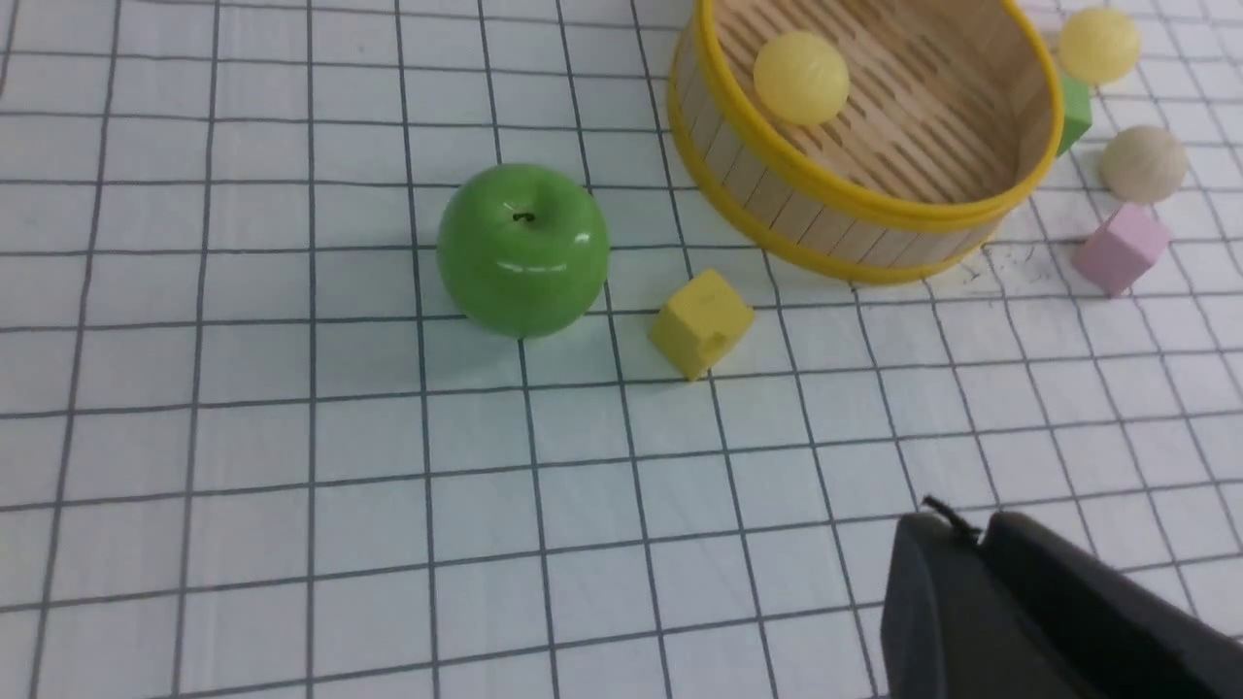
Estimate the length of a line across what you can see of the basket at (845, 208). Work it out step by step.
True size ~ 21.6 cm
Edge pixels: (675, 142), (1059, 142)
Apparent size = 1059 - 675 = 384 px
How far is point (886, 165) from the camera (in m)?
0.524
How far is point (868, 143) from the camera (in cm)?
53.0
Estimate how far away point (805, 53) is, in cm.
48.9
